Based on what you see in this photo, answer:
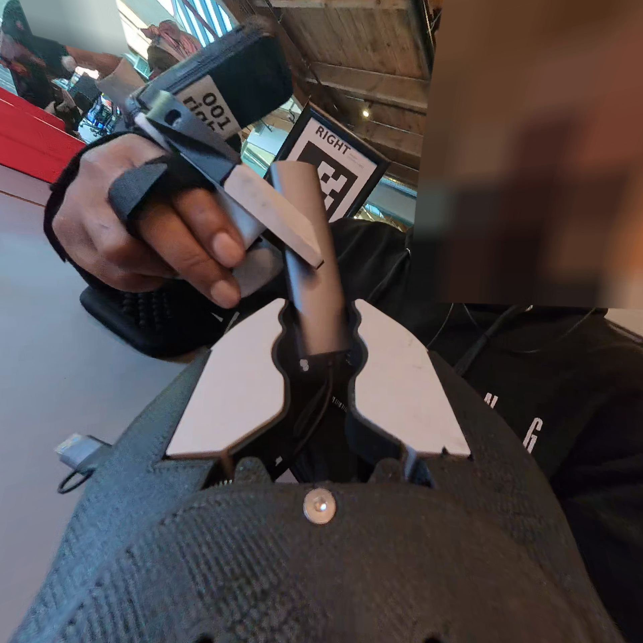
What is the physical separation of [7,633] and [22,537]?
0.04 metres

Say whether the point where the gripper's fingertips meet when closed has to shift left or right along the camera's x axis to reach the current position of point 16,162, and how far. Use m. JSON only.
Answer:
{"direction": "left", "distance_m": 0.554}

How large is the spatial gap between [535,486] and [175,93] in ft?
0.81

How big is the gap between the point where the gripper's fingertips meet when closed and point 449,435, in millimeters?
92

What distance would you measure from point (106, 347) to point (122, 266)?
18.0cm

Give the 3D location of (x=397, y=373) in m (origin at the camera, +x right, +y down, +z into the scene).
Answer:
(0.024, 0.016, 0.085)

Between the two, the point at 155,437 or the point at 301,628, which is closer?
the point at 301,628

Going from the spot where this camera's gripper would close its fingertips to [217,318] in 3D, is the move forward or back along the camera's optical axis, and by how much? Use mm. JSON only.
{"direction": "forward", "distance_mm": 277}

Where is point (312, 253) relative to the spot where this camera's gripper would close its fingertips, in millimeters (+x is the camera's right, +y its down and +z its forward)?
(-4, -22, -23)

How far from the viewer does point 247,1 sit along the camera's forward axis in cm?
380.0

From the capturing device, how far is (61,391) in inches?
8.17

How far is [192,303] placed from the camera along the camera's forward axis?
40.6cm

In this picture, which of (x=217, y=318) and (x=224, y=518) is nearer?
(x=224, y=518)

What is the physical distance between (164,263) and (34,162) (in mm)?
629

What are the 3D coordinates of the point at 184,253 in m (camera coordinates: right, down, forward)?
(-0.063, -0.031, 0.124)

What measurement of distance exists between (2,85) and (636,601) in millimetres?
1308

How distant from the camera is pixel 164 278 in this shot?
0.552ft

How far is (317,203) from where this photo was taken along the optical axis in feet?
0.47

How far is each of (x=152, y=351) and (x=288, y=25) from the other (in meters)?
5.80

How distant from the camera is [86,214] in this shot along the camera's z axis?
136 millimetres

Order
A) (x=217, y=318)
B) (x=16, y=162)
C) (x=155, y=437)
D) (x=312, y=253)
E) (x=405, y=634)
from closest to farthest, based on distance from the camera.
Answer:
(x=405, y=634)
(x=155, y=437)
(x=312, y=253)
(x=217, y=318)
(x=16, y=162)

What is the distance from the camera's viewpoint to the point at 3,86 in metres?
0.64

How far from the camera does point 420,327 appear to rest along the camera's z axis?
0.30 metres

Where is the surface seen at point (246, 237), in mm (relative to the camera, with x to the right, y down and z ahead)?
(-36, -41, 132)

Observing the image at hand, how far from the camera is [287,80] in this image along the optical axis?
0.600 ft

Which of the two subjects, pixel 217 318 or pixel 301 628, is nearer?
pixel 301 628

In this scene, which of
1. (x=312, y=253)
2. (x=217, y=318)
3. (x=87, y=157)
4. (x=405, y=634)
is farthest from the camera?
(x=217, y=318)
